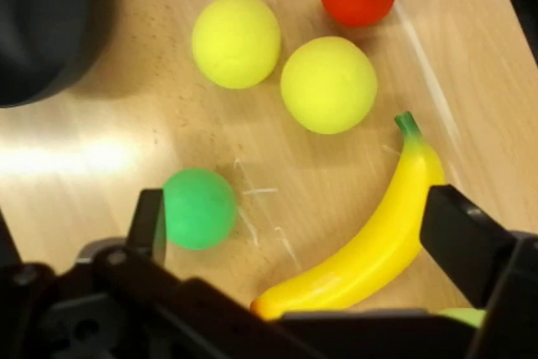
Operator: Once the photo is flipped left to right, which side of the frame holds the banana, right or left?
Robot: Left
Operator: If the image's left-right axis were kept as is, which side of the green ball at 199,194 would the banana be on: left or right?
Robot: Right
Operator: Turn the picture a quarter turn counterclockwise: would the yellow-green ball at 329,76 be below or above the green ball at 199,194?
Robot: Above
